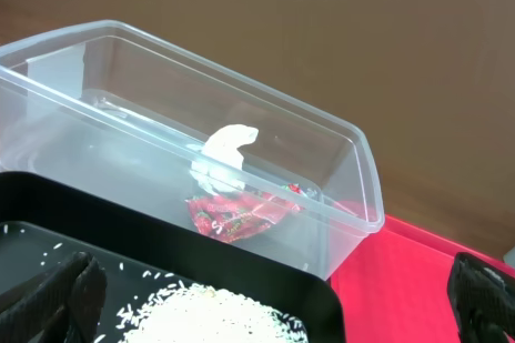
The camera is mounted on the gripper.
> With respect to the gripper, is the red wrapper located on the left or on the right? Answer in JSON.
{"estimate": "left"}
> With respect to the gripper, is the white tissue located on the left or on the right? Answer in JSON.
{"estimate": "left"}
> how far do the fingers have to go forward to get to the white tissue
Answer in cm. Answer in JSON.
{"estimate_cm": 27.4}
